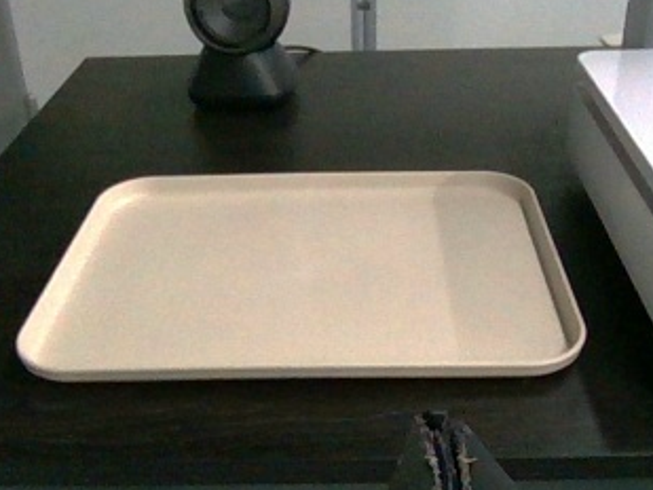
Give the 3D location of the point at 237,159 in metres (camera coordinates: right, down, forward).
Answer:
(-0.069, -0.067, 0.672)

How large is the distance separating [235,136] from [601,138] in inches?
12.20

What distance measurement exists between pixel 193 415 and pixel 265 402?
1.40 inches

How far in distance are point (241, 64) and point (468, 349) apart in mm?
402

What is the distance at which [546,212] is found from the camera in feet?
1.874

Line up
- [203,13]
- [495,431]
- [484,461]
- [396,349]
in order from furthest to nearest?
1. [203,13]
2. [396,349]
3. [495,431]
4. [484,461]

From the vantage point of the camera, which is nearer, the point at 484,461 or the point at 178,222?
the point at 484,461

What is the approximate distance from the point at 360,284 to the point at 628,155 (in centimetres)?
17.0

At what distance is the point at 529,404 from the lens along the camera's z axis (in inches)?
16.17

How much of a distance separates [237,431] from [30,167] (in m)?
0.361

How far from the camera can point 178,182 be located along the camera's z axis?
0.620 meters

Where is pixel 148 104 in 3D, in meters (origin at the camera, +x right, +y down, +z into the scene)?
(-0.160, -0.128, 0.781)

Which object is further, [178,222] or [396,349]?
[178,222]

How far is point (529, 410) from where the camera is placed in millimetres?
406

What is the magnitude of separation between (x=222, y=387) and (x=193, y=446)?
0.143 ft

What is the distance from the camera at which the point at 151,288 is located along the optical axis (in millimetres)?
517

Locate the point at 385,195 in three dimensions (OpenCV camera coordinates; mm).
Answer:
(42, -35, 602)

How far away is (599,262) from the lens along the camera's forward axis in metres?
0.514

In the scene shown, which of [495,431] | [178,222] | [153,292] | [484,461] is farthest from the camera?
[178,222]

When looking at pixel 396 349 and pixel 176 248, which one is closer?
pixel 396 349

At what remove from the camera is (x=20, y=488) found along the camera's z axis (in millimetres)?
409

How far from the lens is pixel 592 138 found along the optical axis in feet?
1.778

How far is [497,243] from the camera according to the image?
0.536 meters
